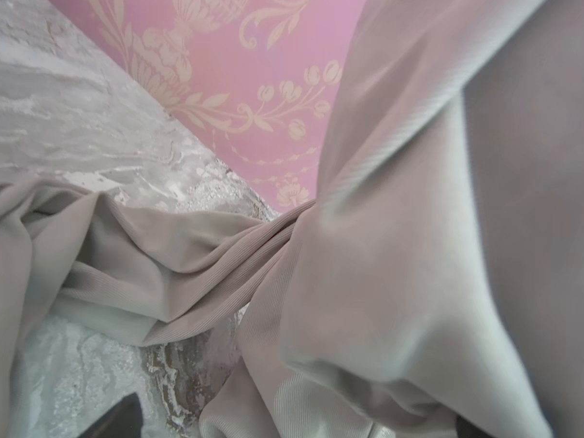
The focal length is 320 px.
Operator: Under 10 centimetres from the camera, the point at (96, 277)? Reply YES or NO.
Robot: NO
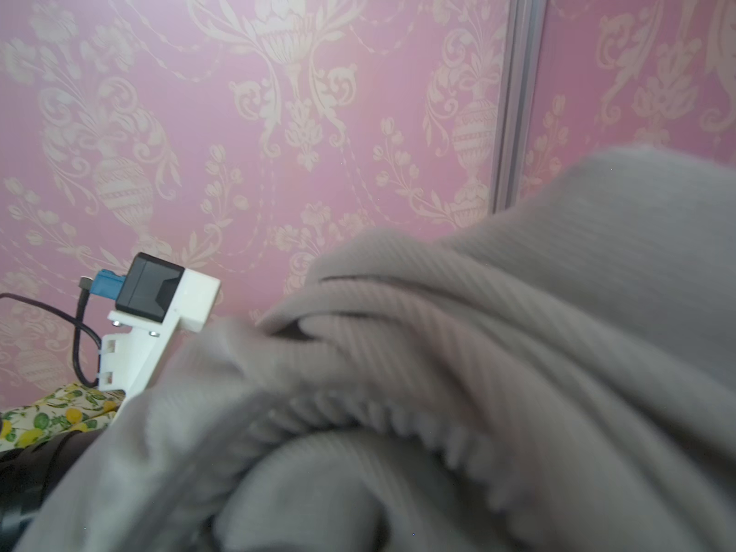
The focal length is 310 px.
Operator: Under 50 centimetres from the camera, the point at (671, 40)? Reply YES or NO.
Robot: YES
